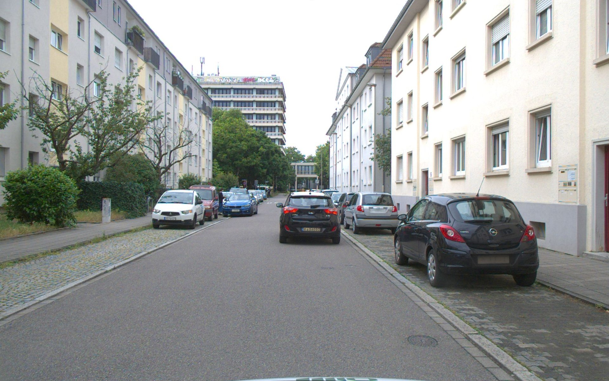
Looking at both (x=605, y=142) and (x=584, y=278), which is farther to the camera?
(x=605, y=142)

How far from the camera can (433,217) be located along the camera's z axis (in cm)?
852

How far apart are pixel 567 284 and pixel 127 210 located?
2135cm

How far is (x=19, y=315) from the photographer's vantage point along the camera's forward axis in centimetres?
663

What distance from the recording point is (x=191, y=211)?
67.5ft

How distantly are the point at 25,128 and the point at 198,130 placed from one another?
4714cm

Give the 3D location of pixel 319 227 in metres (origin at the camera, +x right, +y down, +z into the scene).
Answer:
(0.28, 1.04, 14.19)

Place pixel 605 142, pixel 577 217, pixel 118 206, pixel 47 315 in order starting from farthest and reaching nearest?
pixel 118 206, pixel 577 217, pixel 605 142, pixel 47 315

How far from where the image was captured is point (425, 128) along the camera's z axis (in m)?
25.6

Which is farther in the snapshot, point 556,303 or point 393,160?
point 393,160

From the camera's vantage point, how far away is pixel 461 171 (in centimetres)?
1995

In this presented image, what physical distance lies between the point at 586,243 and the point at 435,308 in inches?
233

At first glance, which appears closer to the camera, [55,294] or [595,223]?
[55,294]

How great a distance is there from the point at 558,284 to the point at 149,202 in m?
26.9

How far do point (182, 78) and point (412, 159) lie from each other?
37.5 metres

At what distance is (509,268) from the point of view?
25.2 feet

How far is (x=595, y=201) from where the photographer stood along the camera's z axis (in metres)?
10.7

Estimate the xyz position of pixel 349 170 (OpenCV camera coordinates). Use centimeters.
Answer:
(421, -171, 5442)

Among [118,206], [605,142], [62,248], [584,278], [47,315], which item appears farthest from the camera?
[118,206]

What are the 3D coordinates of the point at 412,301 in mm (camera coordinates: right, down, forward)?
(1458, 1535, 7250)

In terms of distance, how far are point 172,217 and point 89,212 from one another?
4.16 m

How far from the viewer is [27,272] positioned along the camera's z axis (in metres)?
9.92

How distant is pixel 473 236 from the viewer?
7997mm
